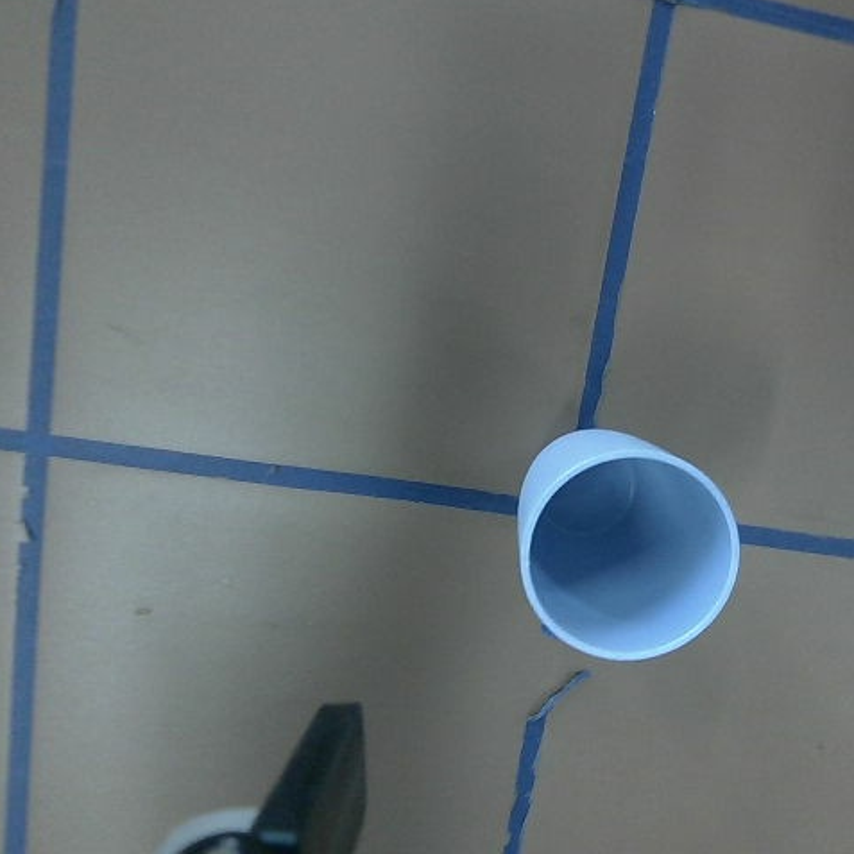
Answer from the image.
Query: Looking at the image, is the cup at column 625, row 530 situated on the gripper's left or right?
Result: right
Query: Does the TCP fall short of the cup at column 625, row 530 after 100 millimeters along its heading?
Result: yes
